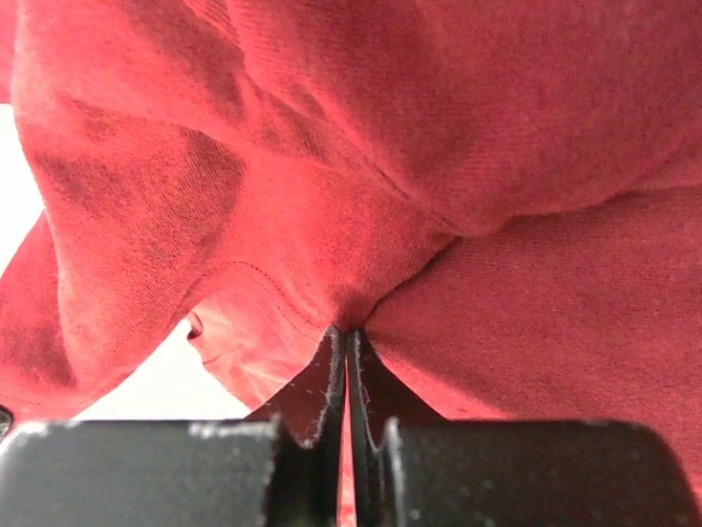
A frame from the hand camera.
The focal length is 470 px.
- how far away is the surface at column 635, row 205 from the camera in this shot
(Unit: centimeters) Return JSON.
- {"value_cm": 7.1}
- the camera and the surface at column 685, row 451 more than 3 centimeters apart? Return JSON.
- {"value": true}
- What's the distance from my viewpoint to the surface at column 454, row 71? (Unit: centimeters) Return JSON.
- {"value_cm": 7.2}
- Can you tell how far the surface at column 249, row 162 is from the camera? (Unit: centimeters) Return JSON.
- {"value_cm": 12.0}
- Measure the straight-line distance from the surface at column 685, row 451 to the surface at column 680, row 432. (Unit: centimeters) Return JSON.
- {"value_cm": 0.4}
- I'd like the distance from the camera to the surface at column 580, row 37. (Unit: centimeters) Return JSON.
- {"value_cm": 5.9}
